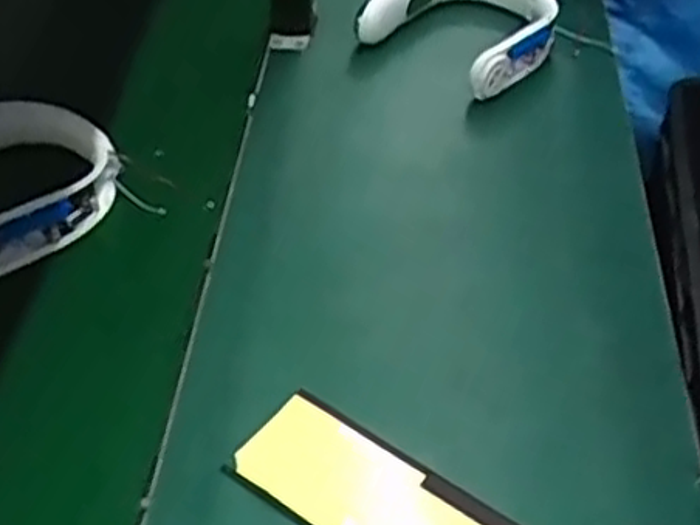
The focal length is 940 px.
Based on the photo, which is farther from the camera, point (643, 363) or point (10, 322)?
point (10, 322)

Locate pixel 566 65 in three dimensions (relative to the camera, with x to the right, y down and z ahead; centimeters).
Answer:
(25.4, -23.0, 110.8)

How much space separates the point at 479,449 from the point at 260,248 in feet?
0.987

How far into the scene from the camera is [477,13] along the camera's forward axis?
114.2cm

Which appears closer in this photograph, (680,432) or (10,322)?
(680,432)

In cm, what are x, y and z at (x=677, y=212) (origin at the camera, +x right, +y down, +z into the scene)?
(35.6, -5.4, 101.1)

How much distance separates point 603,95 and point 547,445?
554 millimetres

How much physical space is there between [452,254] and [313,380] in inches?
6.25

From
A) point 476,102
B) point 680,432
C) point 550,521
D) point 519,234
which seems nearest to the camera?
point 550,521

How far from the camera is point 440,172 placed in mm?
890

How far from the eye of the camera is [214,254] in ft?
2.819

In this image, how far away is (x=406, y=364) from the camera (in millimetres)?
724

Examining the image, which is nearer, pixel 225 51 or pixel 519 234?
pixel 519 234

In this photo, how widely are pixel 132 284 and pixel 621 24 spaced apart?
3.008ft

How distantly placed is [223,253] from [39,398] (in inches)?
8.03

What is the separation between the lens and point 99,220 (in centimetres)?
87.5

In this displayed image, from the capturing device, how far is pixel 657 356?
779mm

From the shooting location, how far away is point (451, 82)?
1038mm

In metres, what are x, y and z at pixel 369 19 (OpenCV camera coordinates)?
(0.022, -0.269, 1.063)

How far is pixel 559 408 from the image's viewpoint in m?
0.694

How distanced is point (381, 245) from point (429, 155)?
0.481 feet

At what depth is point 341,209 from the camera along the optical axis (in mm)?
866

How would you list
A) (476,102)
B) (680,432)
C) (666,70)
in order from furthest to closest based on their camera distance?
(666,70) → (476,102) → (680,432)
